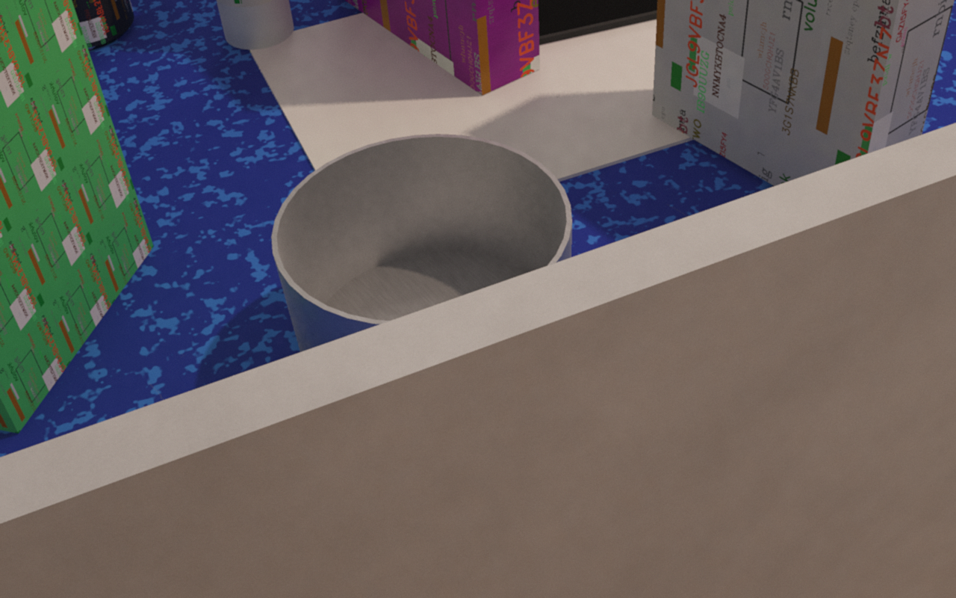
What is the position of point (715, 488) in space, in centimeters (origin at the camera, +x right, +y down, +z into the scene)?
(7.8, 6.2, 37.7)

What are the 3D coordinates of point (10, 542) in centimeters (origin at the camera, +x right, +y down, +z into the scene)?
(-10.6, 5.5, 26.2)

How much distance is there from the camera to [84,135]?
70.1cm

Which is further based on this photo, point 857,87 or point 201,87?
point 201,87

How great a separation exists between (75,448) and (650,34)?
773 millimetres

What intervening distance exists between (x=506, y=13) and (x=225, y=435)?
0.66 meters

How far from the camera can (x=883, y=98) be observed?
2.277ft

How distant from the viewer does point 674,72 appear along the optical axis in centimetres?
82.8

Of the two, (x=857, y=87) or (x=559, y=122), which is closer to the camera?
(x=857, y=87)

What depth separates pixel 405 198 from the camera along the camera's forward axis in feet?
2.42

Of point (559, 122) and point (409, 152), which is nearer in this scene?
point (409, 152)

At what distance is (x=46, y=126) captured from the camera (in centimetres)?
66.4

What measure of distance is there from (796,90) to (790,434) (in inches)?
16.49

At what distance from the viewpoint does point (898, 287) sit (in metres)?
0.35

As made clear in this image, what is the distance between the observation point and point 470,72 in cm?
90.5

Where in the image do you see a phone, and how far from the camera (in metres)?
(589, 16), 0.971 metres

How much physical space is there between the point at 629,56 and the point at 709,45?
157mm

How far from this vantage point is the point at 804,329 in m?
0.34
